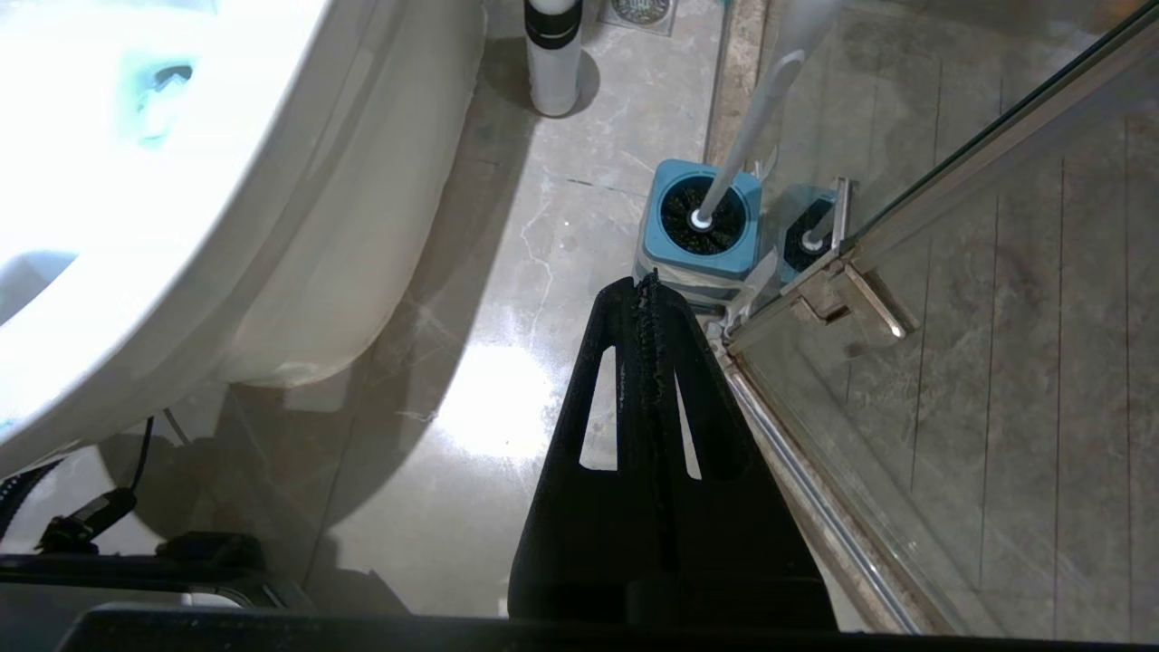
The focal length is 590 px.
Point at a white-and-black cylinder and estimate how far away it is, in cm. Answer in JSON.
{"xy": [554, 54], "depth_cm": 62.9}
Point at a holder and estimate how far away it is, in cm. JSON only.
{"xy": [666, 252], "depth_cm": 51.8}
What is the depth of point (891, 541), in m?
0.549
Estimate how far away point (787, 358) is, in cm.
49.7
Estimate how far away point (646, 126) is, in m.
0.753
